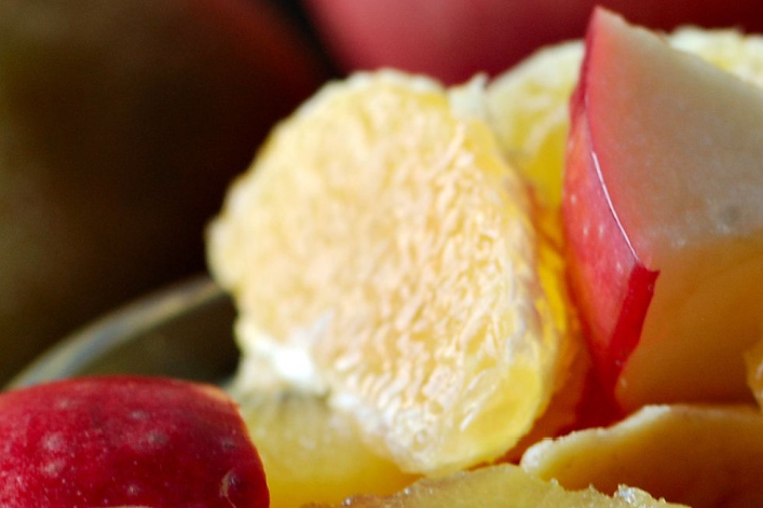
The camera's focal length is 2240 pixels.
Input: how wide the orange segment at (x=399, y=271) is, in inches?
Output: 1.2 inches.
